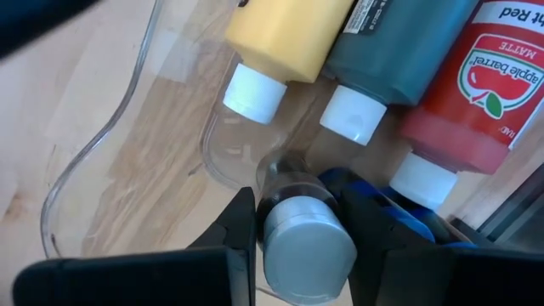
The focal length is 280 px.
1. If the white cap at <354, 113> and the red paint bottle at <465, 127> traded places in a tray, with the white cap at <354, 113> moving to where the red paint bottle at <465, 127> is, which way in the image would the white cap at <354, 113> move, right or left?
Right
2. If the robot clears objects from right to left in the image, which does it pick first, the red paint bottle at <465, 127> or the white cap at <354, 113>?
The red paint bottle
